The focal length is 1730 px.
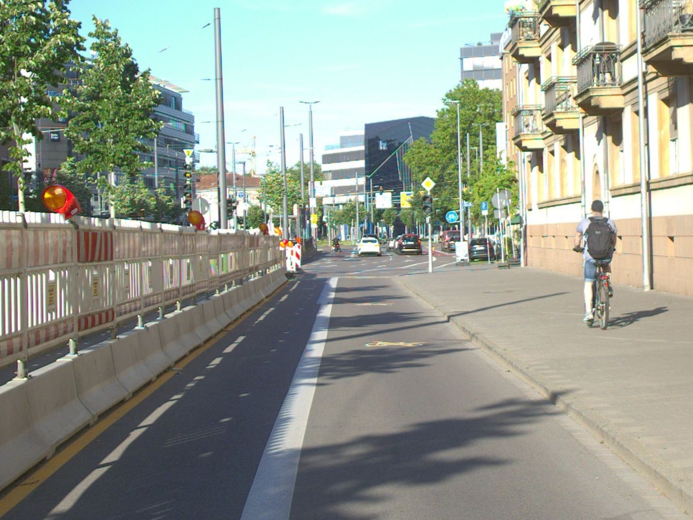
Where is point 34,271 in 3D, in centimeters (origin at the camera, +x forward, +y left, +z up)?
(1160, 209, -7)

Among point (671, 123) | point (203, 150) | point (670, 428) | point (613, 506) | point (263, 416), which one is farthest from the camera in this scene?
point (203, 150)

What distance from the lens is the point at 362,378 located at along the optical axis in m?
17.3

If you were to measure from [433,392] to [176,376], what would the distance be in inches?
119

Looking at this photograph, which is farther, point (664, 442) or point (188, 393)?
point (188, 393)

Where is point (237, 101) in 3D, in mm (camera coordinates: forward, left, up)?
(63789, 4037, 5796)

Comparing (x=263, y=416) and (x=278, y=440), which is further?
(x=263, y=416)

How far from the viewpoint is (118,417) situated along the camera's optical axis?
44.5 feet

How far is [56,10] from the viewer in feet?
89.8

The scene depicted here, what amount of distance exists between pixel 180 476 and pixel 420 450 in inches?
76.0

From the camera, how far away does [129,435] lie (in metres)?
12.5

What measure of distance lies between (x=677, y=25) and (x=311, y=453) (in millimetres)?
21386

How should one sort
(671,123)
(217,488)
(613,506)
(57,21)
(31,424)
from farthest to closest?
(671,123) → (57,21) → (31,424) → (217,488) → (613,506)

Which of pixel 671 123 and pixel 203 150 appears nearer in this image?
pixel 671 123

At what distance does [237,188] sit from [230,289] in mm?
35067

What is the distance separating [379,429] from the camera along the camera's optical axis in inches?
502

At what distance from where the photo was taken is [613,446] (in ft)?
38.4

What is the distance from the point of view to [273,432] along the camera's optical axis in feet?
41.3

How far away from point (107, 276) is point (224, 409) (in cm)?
168

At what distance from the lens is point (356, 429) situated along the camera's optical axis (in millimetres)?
12774

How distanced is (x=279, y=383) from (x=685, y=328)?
781 cm

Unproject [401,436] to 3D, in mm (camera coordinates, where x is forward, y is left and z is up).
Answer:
(12308, -394, -1248)

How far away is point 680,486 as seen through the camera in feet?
31.6
